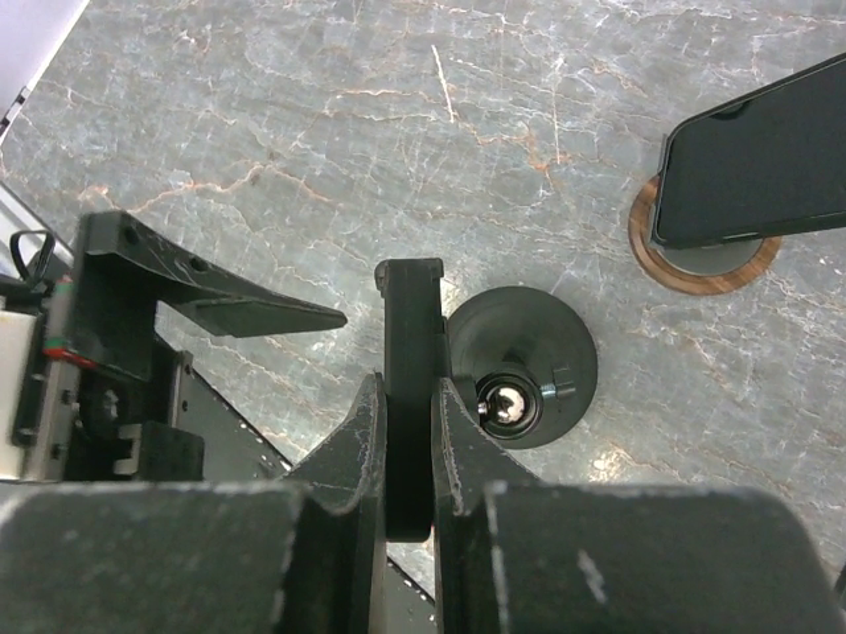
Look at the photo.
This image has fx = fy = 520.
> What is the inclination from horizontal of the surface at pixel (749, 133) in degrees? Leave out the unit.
52
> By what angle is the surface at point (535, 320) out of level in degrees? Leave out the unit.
9
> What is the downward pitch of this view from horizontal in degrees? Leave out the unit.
74
